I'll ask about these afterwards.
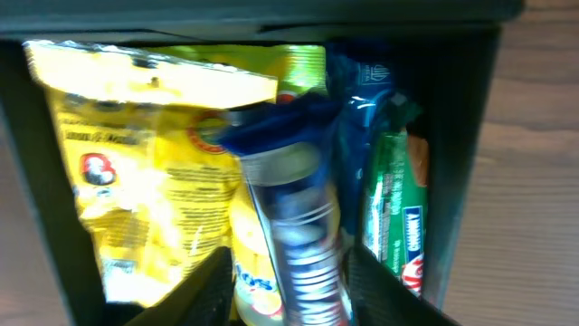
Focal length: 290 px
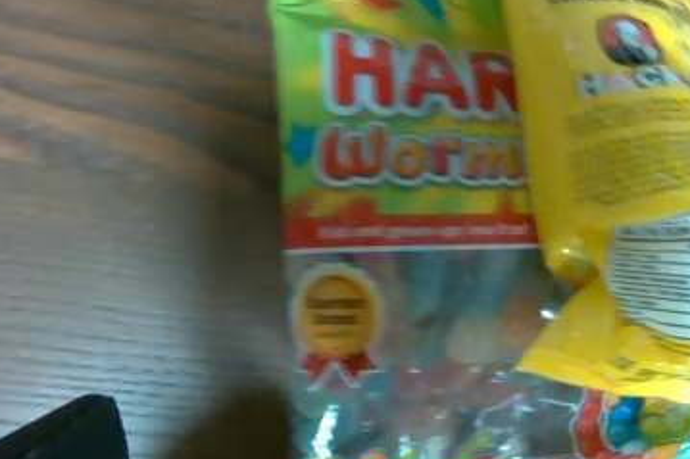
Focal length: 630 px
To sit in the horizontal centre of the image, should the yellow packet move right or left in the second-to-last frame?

Right

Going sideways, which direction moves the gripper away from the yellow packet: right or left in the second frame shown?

Left

